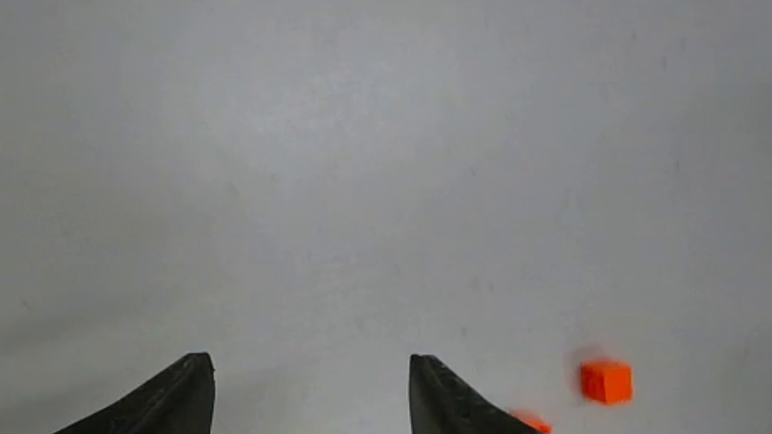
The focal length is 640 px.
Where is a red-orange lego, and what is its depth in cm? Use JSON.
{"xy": [606, 378], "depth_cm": 26.3}
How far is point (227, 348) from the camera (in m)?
0.236
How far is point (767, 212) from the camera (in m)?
0.294
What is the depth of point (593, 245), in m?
0.271
